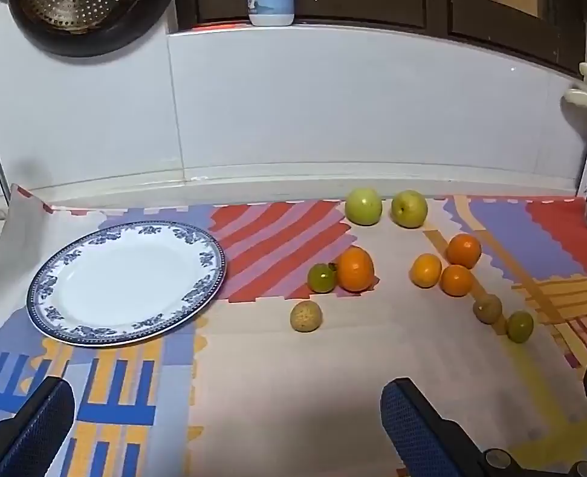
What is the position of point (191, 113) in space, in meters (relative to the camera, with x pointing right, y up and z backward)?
(-0.125, 0.162, -0.447)

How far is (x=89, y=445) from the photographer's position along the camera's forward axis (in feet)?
0.652

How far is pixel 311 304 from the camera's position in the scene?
31.3cm

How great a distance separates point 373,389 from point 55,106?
1.638 feet

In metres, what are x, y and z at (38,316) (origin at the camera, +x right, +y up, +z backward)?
(-0.243, -0.072, -0.291)

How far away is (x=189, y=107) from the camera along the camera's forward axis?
44.3cm

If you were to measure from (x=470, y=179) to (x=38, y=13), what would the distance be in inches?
24.90

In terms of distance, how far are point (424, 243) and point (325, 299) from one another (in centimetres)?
17.5

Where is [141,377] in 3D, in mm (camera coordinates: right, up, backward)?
(-117, -109, -259)

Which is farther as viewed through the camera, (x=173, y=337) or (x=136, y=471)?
(x=173, y=337)

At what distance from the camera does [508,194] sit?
21.74 inches

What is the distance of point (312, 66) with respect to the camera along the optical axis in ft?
1.436

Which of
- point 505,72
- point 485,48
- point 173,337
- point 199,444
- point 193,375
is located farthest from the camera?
point 485,48

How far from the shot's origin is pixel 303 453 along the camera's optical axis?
214mm

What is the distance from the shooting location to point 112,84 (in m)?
0.407

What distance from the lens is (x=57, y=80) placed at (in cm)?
38.6

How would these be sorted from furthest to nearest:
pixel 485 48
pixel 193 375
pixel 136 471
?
1. pixel 485 48
2. pixel 193 375
3. pixel 136 471

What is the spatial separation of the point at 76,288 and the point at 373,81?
0.442 m

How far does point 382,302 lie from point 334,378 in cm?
10.7

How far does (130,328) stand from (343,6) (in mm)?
496

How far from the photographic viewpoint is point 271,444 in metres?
0.218

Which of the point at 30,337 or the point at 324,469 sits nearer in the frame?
the point at 324,469

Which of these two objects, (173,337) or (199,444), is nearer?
(199,444)
